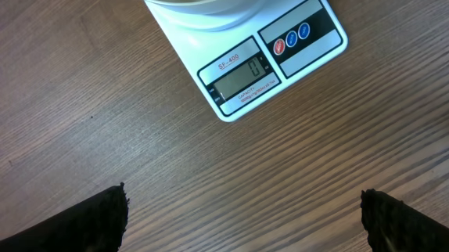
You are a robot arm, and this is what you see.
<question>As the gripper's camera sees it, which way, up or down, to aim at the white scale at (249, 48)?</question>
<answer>up</answer>
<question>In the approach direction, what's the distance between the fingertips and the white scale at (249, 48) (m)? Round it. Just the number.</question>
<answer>0.18</answer>
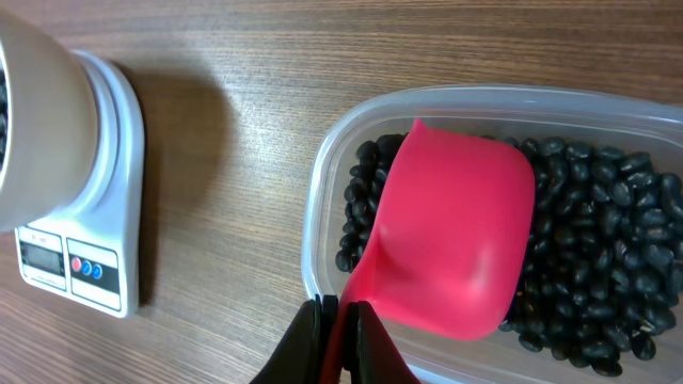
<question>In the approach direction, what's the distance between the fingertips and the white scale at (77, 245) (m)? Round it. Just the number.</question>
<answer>0.18</answer>
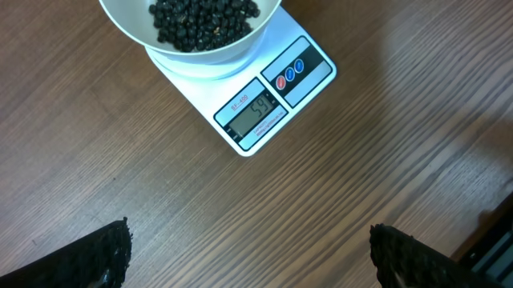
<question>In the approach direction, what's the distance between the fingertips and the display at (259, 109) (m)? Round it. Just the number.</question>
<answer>0.21</answer>
